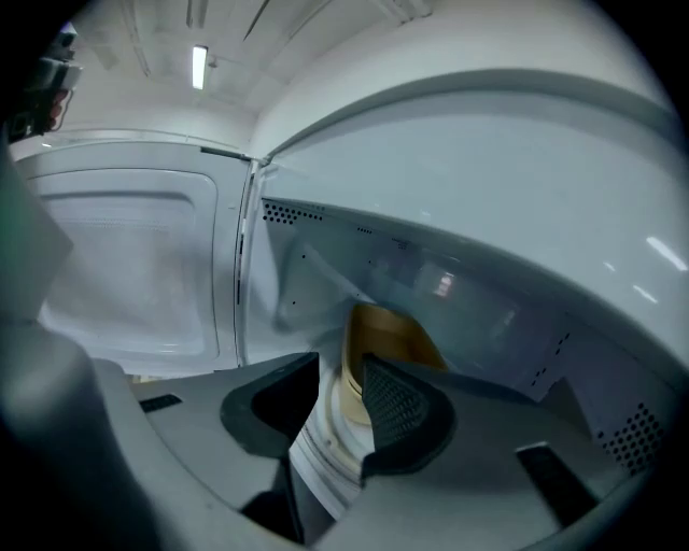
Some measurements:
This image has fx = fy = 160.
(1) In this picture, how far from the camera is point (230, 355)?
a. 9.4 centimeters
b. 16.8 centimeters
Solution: b
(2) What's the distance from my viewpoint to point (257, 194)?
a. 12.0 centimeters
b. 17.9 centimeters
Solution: a
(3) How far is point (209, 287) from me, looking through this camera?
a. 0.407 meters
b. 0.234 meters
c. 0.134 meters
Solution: c
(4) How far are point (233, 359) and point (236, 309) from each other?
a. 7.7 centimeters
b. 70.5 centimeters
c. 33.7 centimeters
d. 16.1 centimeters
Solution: a
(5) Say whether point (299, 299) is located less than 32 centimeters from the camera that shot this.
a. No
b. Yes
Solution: b
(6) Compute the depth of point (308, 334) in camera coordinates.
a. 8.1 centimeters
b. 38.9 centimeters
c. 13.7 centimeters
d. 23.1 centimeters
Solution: d
